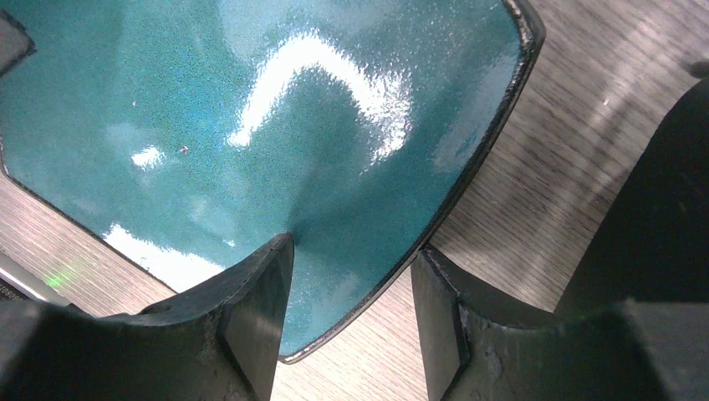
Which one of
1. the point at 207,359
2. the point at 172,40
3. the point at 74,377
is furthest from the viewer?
the point at 172,40

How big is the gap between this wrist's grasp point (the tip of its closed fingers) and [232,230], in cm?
5.4

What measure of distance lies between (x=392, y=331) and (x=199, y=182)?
11.4cm

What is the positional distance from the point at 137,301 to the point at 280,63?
19.2 cm

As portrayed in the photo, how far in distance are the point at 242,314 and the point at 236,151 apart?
81 millimetres

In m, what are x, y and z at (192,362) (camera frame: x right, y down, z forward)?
(-0.027, 0.027, 0.059)

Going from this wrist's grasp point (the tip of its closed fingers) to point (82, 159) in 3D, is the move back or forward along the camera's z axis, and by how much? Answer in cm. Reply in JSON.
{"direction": "forward", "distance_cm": 2.1}

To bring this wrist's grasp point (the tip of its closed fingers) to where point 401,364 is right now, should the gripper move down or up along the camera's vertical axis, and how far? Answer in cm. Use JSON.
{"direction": "down", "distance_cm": 6.8}

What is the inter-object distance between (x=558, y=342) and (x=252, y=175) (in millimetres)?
127

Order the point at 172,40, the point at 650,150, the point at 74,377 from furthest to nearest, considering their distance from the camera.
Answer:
the point at 172,40 > the point at 650,150 > the point at 74,377

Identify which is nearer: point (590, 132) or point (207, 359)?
point (207, 359)

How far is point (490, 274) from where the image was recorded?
0.486 ft

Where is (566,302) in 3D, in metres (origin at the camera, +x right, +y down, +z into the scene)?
(0.083, 0.040, 0.143)

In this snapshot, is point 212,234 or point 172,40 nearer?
point 172,40

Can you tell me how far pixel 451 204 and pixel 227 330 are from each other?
0.09m

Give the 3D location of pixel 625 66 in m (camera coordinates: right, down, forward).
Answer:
(0.079, -0.040, 0.105)

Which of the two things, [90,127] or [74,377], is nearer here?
[74,377]

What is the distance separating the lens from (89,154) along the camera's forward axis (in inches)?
6.60

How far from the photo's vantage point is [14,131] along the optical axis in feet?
0.56

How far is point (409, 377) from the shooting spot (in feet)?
0.62

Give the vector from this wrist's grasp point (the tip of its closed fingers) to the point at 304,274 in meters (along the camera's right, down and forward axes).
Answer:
(-0.019, 0.015, 0.008)

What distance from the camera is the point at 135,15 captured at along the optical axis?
0.441ft

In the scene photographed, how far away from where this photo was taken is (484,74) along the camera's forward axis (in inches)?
4.28

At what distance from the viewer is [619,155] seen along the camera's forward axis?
0.378 feet

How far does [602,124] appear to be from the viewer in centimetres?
11.3

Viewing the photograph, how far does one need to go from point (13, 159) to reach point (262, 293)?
174 millimetres

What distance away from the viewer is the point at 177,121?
5.83 inches
